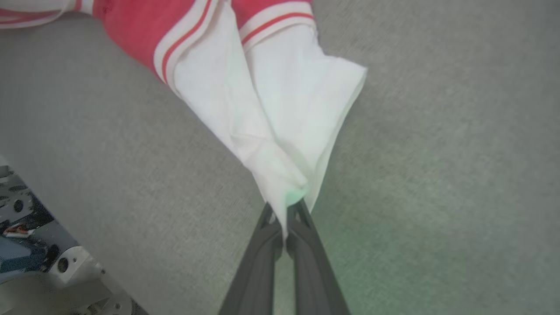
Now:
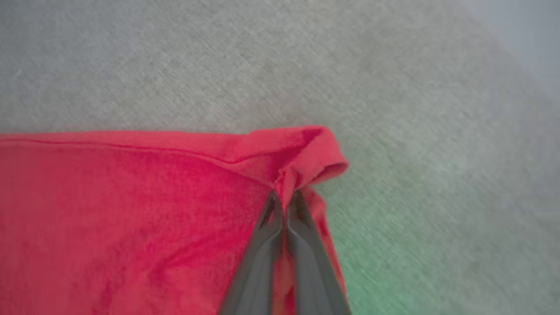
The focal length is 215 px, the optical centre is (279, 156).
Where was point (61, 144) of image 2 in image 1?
out of view
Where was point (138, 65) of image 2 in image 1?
out of view
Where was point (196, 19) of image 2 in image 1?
out of view
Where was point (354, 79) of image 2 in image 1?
out of view
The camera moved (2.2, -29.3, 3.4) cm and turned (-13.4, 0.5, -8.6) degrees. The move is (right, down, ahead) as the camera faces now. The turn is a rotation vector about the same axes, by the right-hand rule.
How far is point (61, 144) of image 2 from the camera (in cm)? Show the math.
Match in image 1: out of view, so can't triangulate
Depth ≈ 11.3 cm
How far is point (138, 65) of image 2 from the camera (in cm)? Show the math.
Match in image 1: out of view, so can't triangulate
Depth ≈ 12.9 cm
